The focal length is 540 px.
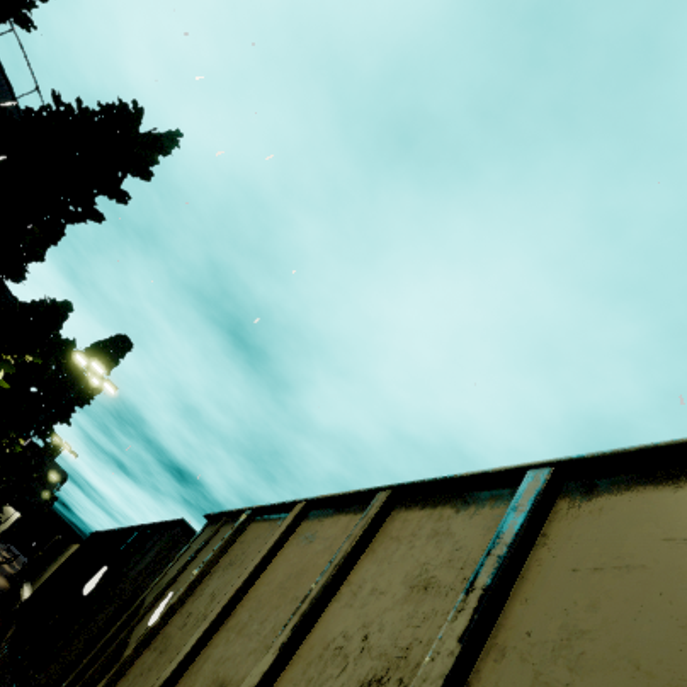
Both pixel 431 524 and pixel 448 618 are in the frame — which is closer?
pixel 448 618

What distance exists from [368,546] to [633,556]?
1558mm

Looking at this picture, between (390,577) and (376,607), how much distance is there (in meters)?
0.18

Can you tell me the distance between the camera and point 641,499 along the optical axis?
1981 mm

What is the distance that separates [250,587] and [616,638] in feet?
9.03

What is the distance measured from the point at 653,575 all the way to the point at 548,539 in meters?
0.46

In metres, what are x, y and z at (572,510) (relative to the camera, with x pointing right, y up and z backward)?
(0.87, -0.67, -2.17)

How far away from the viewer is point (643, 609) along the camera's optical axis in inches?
63.4

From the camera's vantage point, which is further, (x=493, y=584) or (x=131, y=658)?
(x=131, y=658)

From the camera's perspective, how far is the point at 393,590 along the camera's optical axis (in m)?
2.52

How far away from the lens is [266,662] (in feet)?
8.52

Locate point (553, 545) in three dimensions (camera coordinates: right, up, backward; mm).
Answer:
(773, -770, -2075)

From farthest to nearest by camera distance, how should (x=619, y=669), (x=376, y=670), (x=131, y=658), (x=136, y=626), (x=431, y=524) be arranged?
(x=136, y=626) → (x=131, y=658) → (x=431, y=524) → (x=376, y=670) → (x=619, y=669)

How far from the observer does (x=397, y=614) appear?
2.35 meters

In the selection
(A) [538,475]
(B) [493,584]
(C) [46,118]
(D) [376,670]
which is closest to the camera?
(B) [493,584]

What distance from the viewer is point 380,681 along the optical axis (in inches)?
81.5

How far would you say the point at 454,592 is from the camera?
2.22 m

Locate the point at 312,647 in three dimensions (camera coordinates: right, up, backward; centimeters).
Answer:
(-16, -152, -259)

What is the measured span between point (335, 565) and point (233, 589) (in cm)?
120

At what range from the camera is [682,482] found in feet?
6.32

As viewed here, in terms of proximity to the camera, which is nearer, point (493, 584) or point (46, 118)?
point (493, 584)

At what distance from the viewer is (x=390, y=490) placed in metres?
3.26

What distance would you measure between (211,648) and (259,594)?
455 mm
